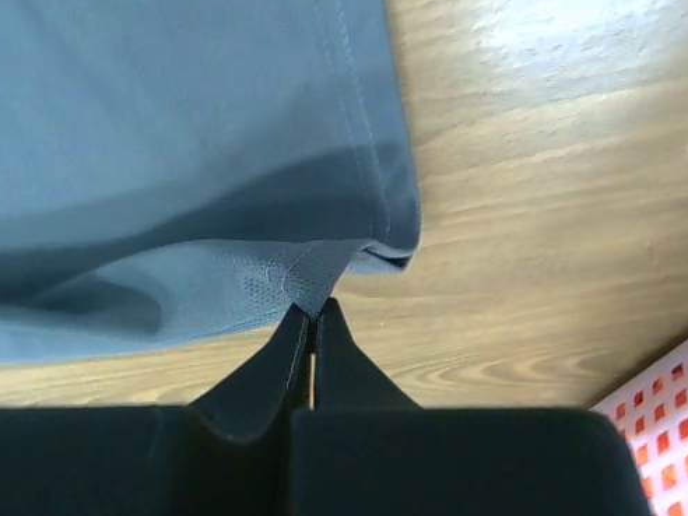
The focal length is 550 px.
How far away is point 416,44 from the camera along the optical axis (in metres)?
0.157

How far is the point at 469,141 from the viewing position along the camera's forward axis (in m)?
0.177

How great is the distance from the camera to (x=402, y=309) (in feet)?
0.768

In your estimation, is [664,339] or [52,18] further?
[664,339]

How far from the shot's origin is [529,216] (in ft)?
0.640

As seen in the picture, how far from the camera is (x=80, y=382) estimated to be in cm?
29.8

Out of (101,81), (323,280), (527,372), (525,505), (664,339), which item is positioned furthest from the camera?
(527,372)

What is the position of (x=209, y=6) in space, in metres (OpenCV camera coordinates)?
(-0.039, -0.073, 0.155)

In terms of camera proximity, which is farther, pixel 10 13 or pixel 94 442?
pixel 10 13

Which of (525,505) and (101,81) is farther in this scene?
(101,81)

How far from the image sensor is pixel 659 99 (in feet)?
0.531

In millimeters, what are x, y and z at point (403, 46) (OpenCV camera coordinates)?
(17, -62, 158)

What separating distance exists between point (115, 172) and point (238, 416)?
0.152 m

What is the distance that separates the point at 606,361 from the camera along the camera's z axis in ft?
0.803

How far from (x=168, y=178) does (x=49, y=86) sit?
0.048 m

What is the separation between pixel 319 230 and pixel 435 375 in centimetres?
10.2

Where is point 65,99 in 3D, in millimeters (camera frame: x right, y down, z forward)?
(-93, -53, 180)

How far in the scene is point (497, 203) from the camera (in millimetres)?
193

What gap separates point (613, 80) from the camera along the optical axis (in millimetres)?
159

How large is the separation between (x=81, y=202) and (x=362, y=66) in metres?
0.122

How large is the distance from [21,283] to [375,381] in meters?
0.216

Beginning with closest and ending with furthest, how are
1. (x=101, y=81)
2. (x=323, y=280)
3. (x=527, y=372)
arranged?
1. (x=323, y=280)
2. (x=101, y=81)
3. (x=527, y=372)

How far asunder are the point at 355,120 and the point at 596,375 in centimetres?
16.6
